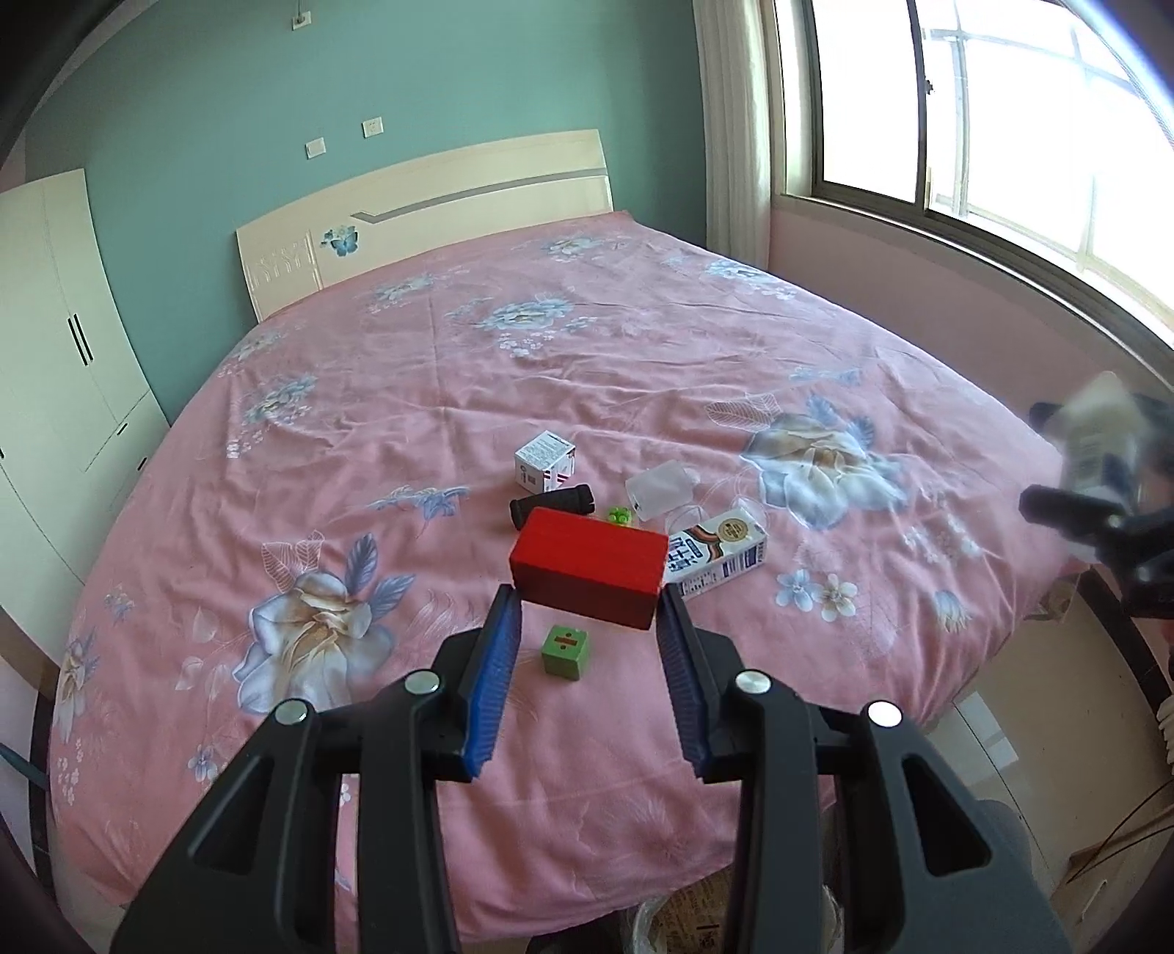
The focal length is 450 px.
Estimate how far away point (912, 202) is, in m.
1.124
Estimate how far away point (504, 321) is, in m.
0.943
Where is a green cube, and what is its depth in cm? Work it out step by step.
Position in the image: (565, 652)
Opposite edges: (542, 645), (587, 659)
Apparent size = sqrt((587 - 542)^2 + (659 - 645)^2) = 47 px
Real size: about 3.6 cm
Distance = focal length * real size / apparent size = 450 * 3.6 / 47 = 34.5 cm
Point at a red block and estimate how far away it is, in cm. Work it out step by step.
Position in the image: (588, 567)
Opposite edges: (513, 548), (660, 584)
Apparent size = sqrt((660 - 513)^2 + (584 - 548)^2) = 151 px
Real size: about 3.9 cm
Distance = focal length * real size / apparent size = 450 * 3.9 / 151 = 11.6 cm
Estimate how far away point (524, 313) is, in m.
0.967
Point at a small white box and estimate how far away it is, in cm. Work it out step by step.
Position in the image: (543, 459)
Opposite edges: (514, 462), (574, 462)
Apparent size = 574 - 514 = 60 px
Real size: about 6.9 cm
Distance = focal length * real size / apparent size = 450 * 6.9 / 60 = 51.8 cm
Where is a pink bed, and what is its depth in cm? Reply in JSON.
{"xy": [513, 352], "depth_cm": 80.1}
